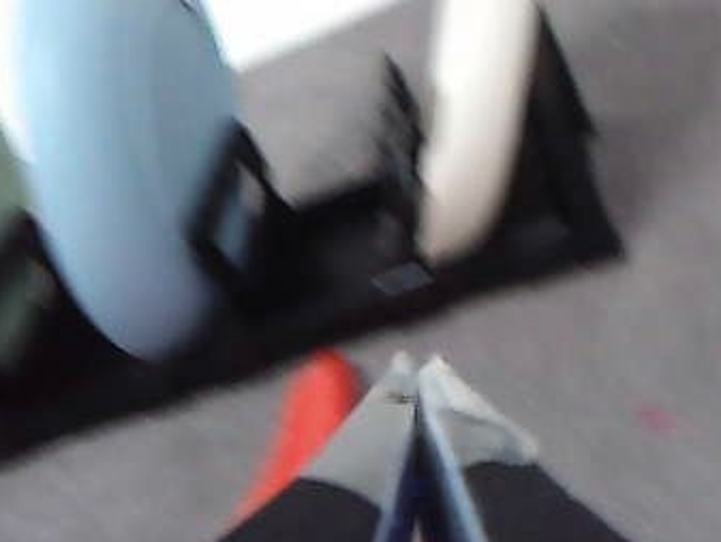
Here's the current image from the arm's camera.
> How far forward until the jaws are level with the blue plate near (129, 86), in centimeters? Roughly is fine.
25 cm
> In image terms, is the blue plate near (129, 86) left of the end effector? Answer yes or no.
Yes
